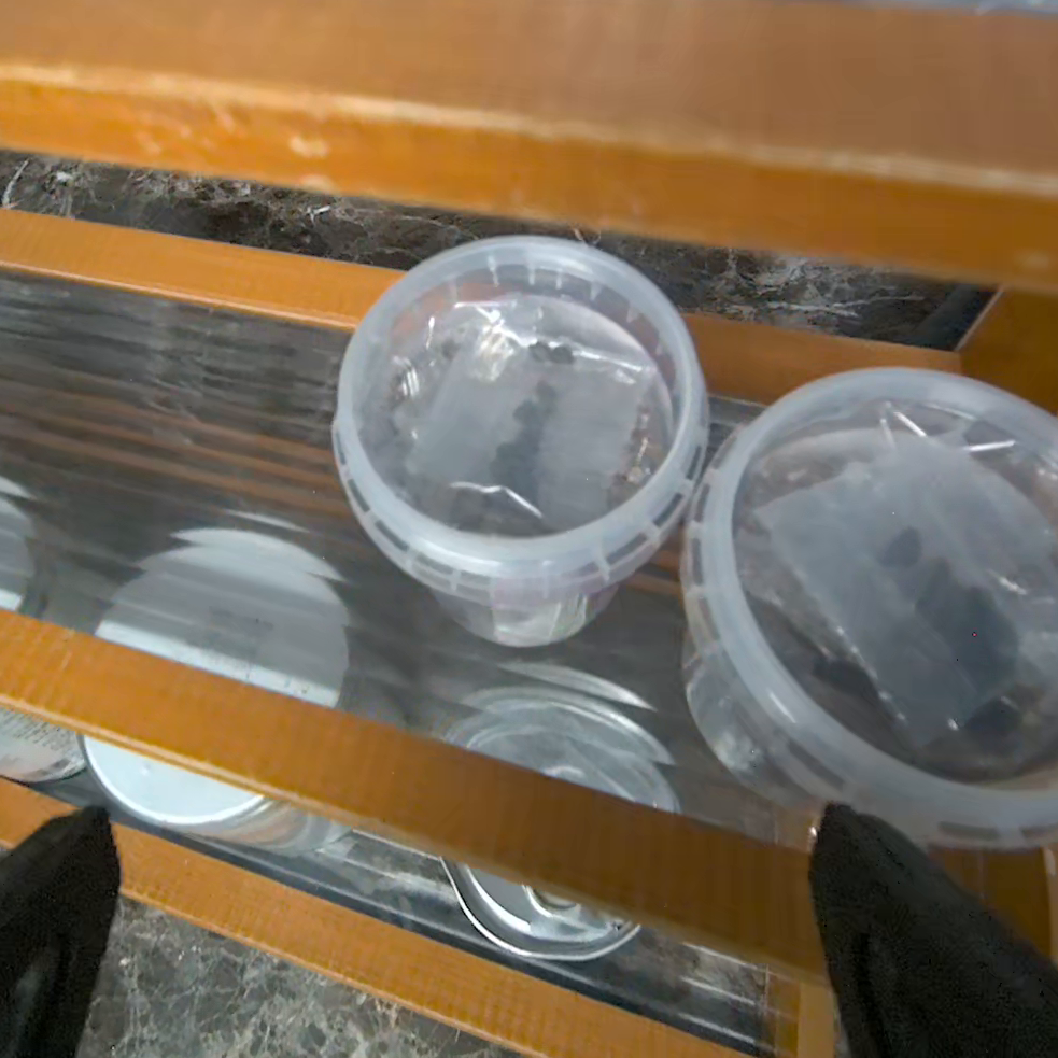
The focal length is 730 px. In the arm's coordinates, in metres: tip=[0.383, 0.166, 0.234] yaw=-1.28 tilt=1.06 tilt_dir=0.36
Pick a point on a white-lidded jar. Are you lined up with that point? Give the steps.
White-lidded jar: at (523, 388)
Going straight down, the gripper lands at: (494, 882)
Error right in the picture ~ 0.012 m
Error up in the picture ~ 0.073 m
Picture right, in the arm's axes = (cos(yaw), sin(yaw)) = (cos(-1.28), sin(-1.28)) = (0.287, -0.958)
Picture up, in the arm's axes = (-sin(yaw), cos(yaw)) = (0.958, 0.287)
Move = error right * picture right + error up * picture up = 0.012 * (0.287, -0.958) + 0.073 * (0.958, 0.287) = (0.073, 0.009) m
Target = tip + move = (0.383, 0.166) + (0.073, 0.009) = (0.456, 0.175) m
Length of the move = sqrt(0.073**2 + 0.009**2) = 0.074 m
Lined up (within 0.02 m)? 0.074 >= 0.02, so no
